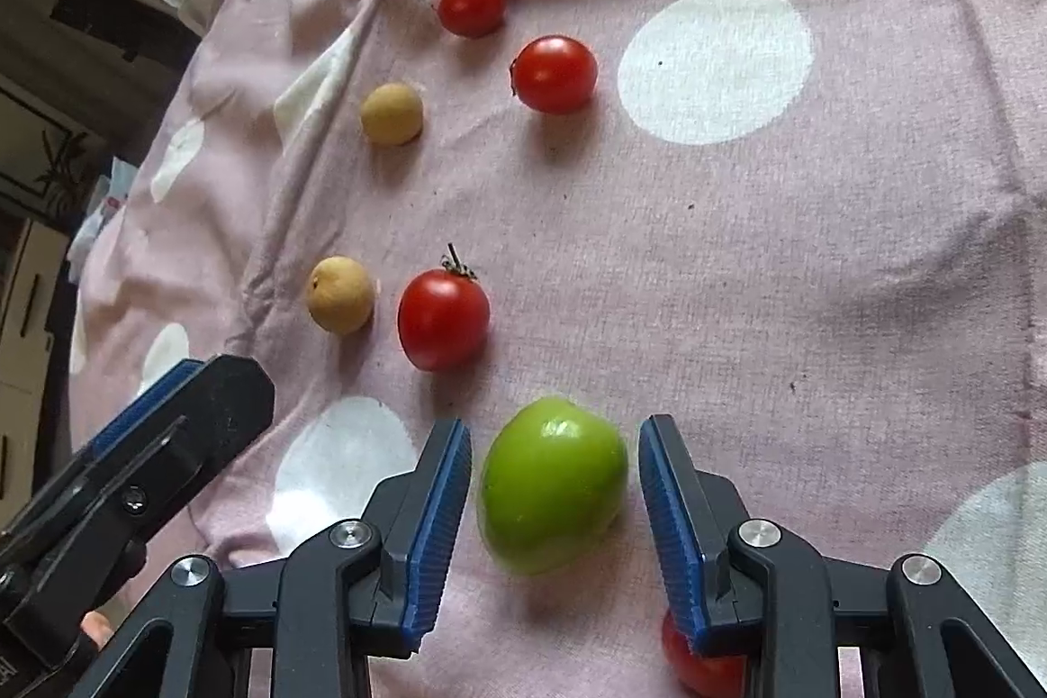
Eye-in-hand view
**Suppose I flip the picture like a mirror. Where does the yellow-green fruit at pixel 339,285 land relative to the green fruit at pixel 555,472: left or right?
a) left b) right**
b) right

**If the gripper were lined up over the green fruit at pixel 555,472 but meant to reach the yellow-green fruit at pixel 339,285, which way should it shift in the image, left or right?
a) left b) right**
a) left

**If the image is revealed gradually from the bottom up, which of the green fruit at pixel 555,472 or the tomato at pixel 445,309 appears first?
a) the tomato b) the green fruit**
b) the green fruit

